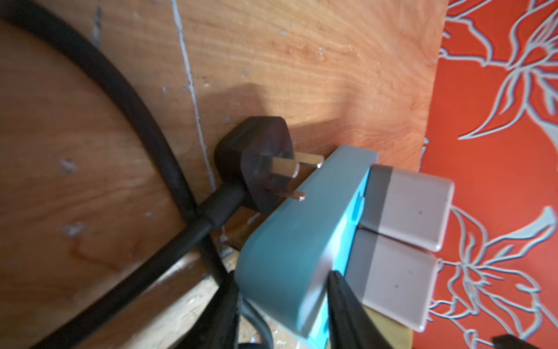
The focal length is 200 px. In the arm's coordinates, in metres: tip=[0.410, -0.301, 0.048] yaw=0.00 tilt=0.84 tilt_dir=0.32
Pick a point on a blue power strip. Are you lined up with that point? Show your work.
Blue power strip: pixel (302, 235)
Spot straight below the gripper: (281, 280)
Error right in the picture ≈ 0.001 m
Error up in the picture ≈ 0.026 m
Picture right, in the arm's axes = (cos(yaw), sin(yaw)) = (cos(0.00), sin(0.00)) = (1.000, 0.000)
Picture up, in the arm's axes = (-sin(yaw), cos(yaw)) = (0.000, 1.000)
Move = error right · picture right + error up · picture up = 0.001 · (1.000, 0.000) + 0.026 · (0.000, 1.000) = (0.001, 0.026) m
Goal = tip + move = (0.410, -0.301) + (0.001, 0.026) = (0.411, -0.275) m
Distance to move = √(0.001² + 0.026²) = 0.026 m
Lined up (within 0.02 m)? 0.026 ≥ 0.02, so no
